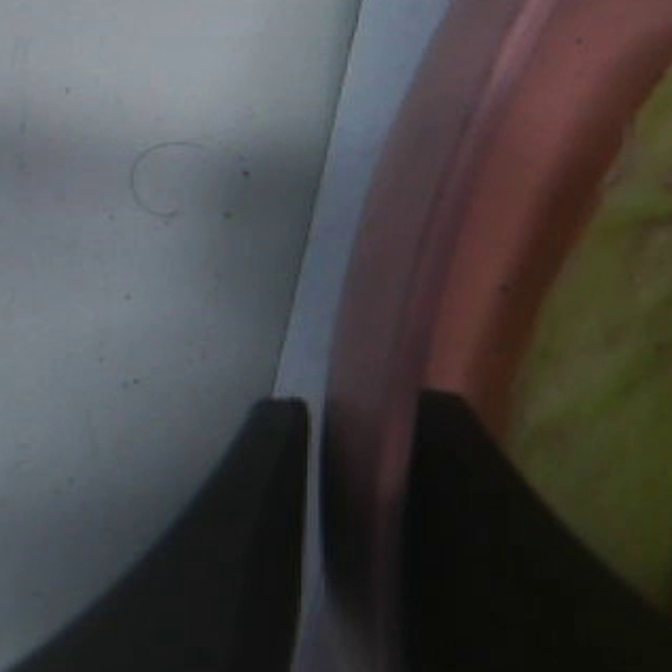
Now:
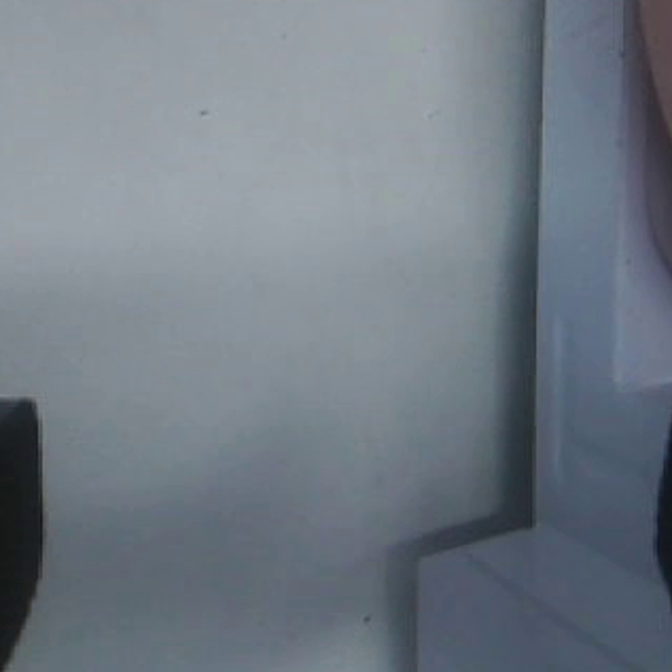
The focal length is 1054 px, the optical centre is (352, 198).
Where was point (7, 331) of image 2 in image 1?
out of view
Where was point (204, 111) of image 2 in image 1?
out of view
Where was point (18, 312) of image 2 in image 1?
out of view
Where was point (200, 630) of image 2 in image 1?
out of view
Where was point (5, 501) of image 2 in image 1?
on the gripper
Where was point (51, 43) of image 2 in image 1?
out of view
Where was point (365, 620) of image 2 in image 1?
out of view
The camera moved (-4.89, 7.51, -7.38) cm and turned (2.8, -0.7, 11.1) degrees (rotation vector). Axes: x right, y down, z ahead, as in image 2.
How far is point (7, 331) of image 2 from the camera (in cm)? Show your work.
Same point in image 1: out of view, so can't triangulate
Estimated depth ≈ 22.0 cm
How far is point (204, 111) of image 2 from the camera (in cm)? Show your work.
Same point in image 1: out of view, so can't triangulate
Estimated depth ≈ 23.6 cm
